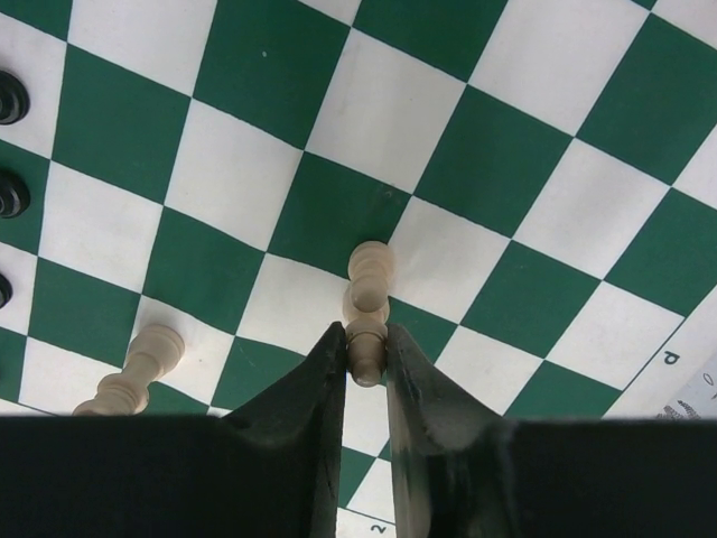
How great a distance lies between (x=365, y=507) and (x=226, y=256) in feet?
0.443

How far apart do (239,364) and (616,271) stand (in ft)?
0.465

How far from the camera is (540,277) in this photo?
0.166 metres

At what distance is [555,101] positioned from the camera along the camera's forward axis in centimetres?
14.1

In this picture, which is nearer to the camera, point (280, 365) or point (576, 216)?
point (576, 216)

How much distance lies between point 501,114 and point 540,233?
0.042m

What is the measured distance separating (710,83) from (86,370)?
236 mm

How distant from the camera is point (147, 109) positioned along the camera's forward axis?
0.484 ft

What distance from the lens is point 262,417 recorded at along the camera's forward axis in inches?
3.00

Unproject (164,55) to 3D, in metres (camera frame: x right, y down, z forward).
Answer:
(-0.056, -0.062, 0.141)

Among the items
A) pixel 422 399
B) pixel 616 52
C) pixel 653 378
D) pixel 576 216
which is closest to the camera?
pixel 422 399

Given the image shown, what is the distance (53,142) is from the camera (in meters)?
0.154

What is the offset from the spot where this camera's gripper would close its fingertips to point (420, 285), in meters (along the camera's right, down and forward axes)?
(0.019, -0.014, 0.021)

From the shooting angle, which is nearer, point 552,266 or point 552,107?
point 552,107

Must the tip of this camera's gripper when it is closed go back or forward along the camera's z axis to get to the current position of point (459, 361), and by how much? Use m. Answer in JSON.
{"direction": "forward", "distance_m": 0.034}

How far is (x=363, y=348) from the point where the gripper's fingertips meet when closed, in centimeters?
1.2

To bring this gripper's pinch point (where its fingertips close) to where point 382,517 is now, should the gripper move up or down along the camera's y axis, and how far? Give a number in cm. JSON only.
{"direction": "down", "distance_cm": 9.6}

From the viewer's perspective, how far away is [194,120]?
148 millimetres

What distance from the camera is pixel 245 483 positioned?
0.155ft

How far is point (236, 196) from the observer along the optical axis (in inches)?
6.23

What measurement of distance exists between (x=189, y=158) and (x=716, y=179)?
0.544ft

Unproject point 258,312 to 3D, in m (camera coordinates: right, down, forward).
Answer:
(-0.036, 0.016, 0.177)

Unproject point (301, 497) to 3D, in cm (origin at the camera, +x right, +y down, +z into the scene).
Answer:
(-0.7, 2.9, 6.0)

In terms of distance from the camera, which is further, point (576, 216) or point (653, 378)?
point (653, 378)

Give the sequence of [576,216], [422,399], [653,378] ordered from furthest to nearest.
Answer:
[653,378] > [576,216] > [422,399]

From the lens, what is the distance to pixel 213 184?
0.157m

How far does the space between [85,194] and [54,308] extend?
5.0cm
